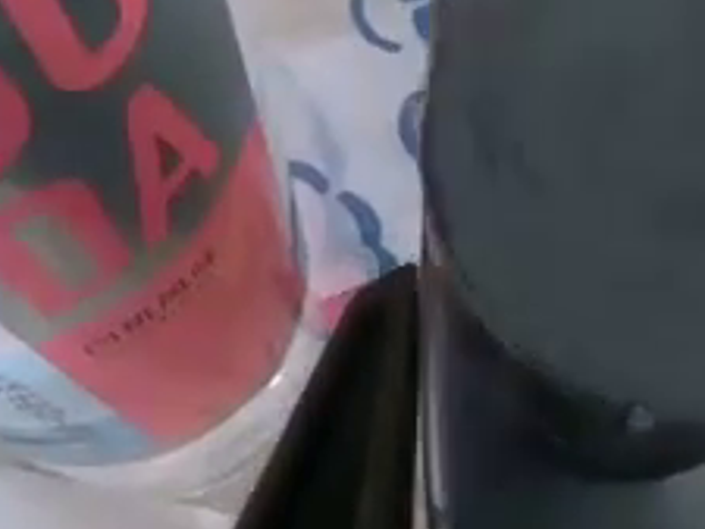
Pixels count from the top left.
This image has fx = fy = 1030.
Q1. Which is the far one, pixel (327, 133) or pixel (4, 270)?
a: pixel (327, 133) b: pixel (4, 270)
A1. a

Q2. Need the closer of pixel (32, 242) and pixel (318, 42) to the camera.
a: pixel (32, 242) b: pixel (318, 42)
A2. a

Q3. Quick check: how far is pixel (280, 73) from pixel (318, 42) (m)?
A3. 0.01 meters

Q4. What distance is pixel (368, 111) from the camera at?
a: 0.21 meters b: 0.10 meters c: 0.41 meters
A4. a

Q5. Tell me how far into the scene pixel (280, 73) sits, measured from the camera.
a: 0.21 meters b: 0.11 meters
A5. a

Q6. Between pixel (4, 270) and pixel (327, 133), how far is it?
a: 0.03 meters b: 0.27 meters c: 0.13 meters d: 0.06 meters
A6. c

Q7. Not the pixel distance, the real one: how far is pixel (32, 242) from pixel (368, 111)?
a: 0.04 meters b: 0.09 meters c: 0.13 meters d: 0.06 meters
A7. c

